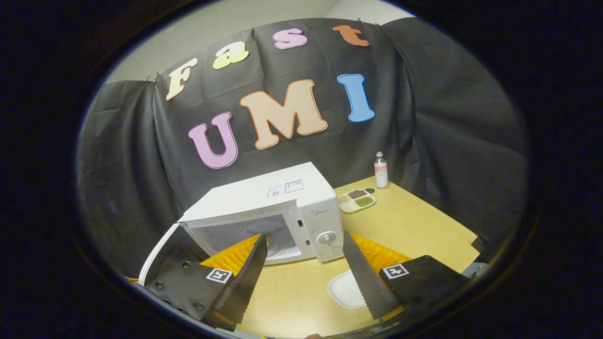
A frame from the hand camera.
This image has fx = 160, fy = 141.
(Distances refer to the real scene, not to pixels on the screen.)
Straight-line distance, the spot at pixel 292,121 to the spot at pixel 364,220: 56.1 cm.
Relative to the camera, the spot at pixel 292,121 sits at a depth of 65.2 cm.
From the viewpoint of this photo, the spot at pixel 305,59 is 54.0 cm away.
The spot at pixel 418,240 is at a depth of 30.0 cm.
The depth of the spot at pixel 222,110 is 60.7 cm.
